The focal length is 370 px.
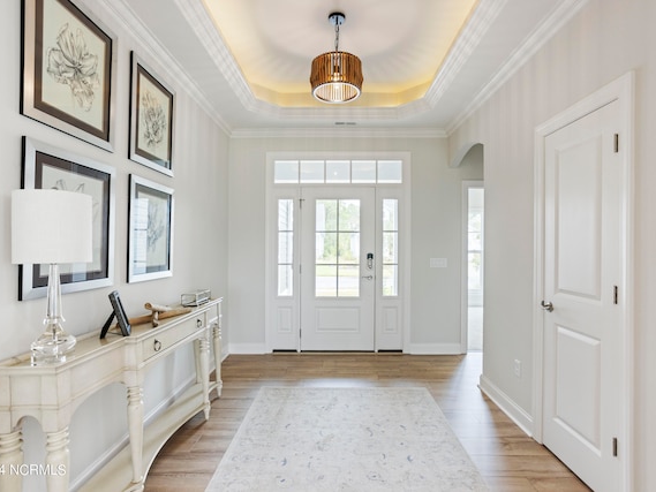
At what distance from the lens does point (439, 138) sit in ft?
15.1

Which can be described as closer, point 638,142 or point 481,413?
point 638,142

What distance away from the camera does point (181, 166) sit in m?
3.24

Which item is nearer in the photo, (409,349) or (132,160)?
(132,160)

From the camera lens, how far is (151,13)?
7.70 ft

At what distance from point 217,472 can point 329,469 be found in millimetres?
659

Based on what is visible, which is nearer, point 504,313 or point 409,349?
point 504,313

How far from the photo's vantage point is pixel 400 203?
182 inches

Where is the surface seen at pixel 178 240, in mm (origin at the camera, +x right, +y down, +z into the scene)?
(-1279, -50, 3181)

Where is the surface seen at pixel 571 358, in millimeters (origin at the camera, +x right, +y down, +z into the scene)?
(1456, 675, 2190)

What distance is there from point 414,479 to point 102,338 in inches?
73.4

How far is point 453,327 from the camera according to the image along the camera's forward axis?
15.1 feet

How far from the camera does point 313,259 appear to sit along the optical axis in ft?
15.2

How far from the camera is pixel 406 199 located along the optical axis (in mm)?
4615

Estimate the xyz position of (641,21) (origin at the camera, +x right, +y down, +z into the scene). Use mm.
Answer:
(1441, -1032, 1676)

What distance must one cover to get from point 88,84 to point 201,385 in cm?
223

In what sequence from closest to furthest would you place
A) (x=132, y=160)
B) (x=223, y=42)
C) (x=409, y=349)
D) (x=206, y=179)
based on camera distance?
(x=132, y=160), (x=223, y=42), (x=206, y=179), (x=409, y=349)

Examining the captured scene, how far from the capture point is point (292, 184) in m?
4.65

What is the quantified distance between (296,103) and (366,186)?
1277 mm

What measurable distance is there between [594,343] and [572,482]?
819 millimetres

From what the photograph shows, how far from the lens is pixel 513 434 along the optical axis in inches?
103

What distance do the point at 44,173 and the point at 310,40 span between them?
7.80ft

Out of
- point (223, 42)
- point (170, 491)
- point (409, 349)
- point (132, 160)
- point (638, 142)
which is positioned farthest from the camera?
point (409, 349)
